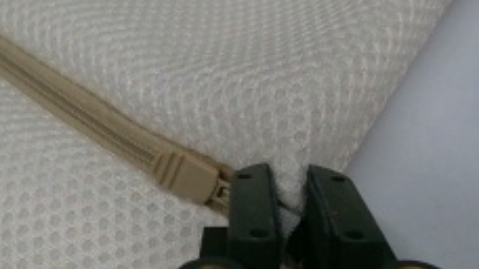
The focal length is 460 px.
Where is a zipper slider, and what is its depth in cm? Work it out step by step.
Pixel: (183, 173)
Endpoints: (185, 198), (200, 161)
Size in pixels = sqrt((200 - 185)^2 + (198 - 161)^2) = 40 px
True size ≈ 1.0 cm
Distance from the camera = focal length * true size / size in pixels = 460 * 1.0 / 40 = 11.5 cm
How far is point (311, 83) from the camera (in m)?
0.11
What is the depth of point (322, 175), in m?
0.10
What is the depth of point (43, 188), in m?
0.13
